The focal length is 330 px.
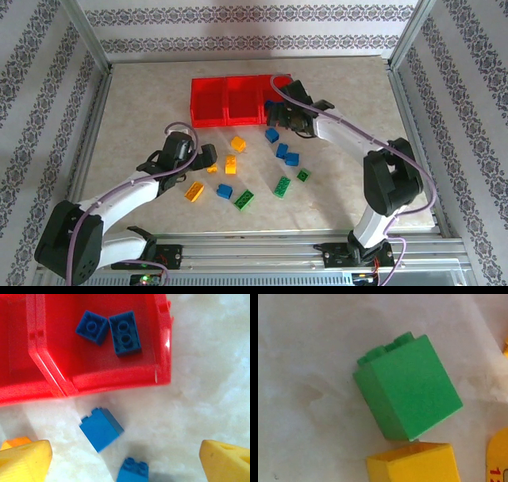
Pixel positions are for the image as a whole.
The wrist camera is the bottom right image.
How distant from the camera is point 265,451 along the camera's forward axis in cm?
15.2

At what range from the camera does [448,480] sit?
0.476ft

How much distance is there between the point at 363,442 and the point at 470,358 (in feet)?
0.27

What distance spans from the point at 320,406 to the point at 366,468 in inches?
1.50

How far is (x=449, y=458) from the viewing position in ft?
0.48

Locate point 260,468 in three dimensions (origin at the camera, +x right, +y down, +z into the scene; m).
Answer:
(-0.055, 0.036, 0.150)

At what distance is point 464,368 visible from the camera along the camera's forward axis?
192mm

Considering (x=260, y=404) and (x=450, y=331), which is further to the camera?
(x=450, y=331)

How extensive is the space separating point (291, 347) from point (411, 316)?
69 mm

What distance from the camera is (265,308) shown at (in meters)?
0.16

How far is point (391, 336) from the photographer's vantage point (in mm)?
179

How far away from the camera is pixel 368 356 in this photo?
152 millimetres

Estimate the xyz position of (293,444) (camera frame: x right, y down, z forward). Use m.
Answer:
(-0.041, 0.026, 0.156)

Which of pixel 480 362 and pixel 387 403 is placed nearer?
pixel 387 403

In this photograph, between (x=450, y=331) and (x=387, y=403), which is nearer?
(x=387, y=403)

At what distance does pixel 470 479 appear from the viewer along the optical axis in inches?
7.27

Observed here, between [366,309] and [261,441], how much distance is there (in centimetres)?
8.5

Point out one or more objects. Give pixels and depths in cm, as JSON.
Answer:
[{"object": "green studded brick", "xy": [406, 386], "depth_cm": 14.4}]
